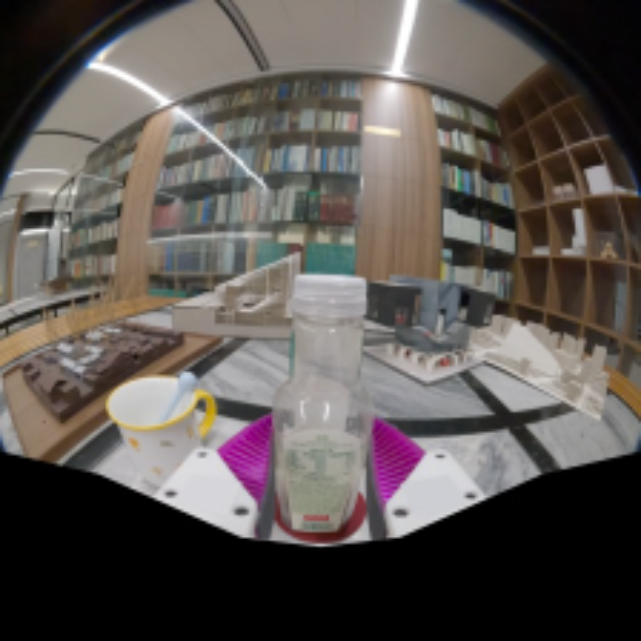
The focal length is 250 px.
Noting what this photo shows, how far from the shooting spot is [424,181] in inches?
73.55

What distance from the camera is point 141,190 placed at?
213.7cm

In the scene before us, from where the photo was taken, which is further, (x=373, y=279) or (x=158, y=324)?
(x=373, y=279)

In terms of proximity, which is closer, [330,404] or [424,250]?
[330,404]

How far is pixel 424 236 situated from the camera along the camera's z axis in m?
1.97

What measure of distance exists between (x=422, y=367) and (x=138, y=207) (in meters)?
3.31

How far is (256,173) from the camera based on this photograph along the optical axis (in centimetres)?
200.3

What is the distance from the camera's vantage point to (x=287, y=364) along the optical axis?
1.786ft

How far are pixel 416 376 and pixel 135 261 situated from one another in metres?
3.16

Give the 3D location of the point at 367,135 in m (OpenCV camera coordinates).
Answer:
(0.435, -1.712, 1.831)

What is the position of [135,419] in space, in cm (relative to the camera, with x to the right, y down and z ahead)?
(-18.1, 9.7, 17.8)

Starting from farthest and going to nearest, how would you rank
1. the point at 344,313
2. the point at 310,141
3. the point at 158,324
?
the point at 310,141 → the point at 158,324 → the point at 344,313

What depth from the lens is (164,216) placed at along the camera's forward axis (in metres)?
2.19

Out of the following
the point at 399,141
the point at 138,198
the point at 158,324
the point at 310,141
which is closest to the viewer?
the point at 158,324

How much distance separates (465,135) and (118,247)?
4.27 meters

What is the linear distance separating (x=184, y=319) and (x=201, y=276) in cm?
186.4

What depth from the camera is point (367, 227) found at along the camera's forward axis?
79.26 inches

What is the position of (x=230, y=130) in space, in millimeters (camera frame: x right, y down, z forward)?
(-949, -1986, 1910)

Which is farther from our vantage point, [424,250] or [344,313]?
[424,250]

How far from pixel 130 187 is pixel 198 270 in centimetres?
176.3

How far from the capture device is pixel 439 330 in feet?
1.82

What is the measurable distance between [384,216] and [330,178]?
625 millimetres

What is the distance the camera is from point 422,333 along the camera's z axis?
1.843ft
